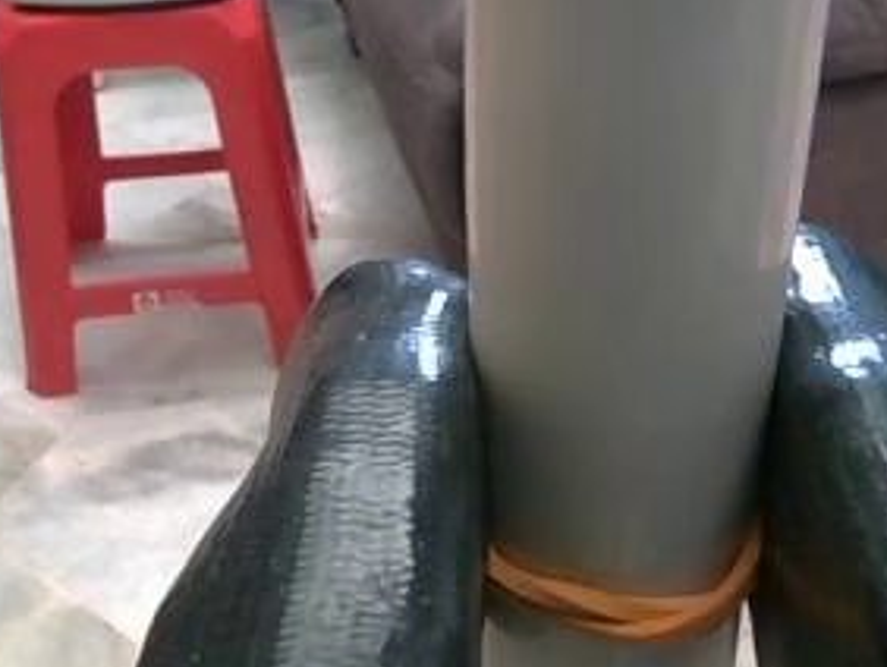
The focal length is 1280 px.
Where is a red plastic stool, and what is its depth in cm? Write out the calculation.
Location: (48, 51)
Edges: (6, 198), (297, 148)
Span in the image = √((297 - 6)² + (198 - 148)²) = 295 px
True span ≈ 28.8 cm
Depth = focal length · true span / span in the image = 1280 · 28.8 / 295 = 125.0 cm
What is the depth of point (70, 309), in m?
1.321
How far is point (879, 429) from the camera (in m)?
0.070
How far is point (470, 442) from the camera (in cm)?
7.4
